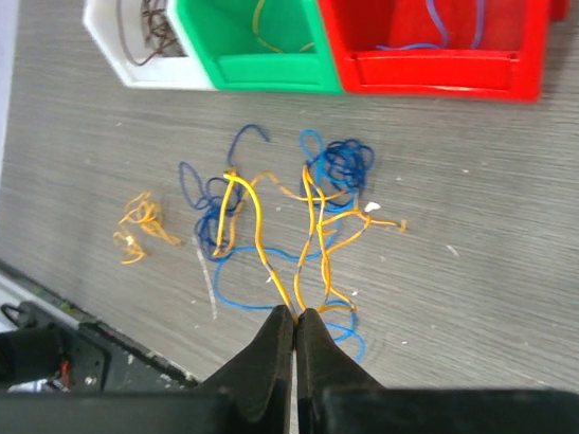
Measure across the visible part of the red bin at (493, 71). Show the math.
Real size ≈ 11.7 cm
Edge pixels: (332, 50), (544, 50)
Apparent size = 544 - 332 = 212 px
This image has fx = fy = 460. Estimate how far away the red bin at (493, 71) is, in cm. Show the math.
Distance from the camera = focal length * real size / apparent size = 460 * 11.7 / 212 = 25.4 cm
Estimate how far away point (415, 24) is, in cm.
30.1
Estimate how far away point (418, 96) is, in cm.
30.5
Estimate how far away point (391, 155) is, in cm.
31.7
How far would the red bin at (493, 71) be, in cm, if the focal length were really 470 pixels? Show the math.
Distance from the camera = focal length * real size / apparent size = 470 * 11.7 / 212 = 25.9 cm
